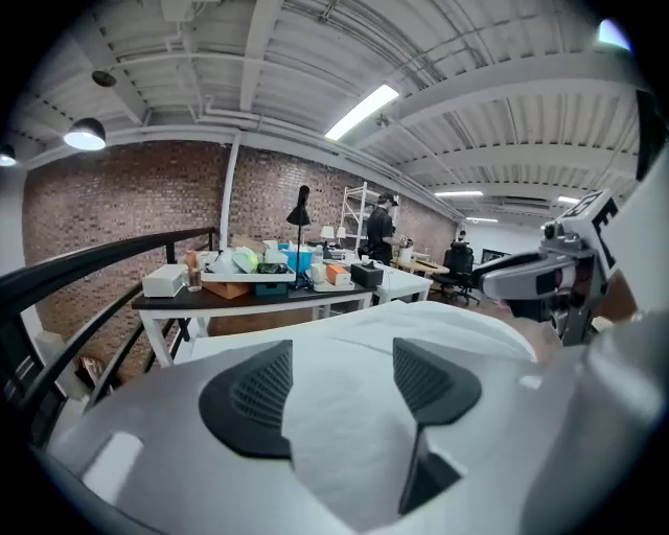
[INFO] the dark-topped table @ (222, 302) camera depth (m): 0.532
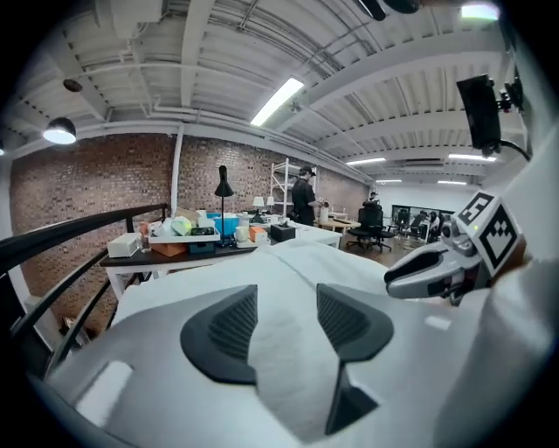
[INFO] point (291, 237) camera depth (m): 0.968
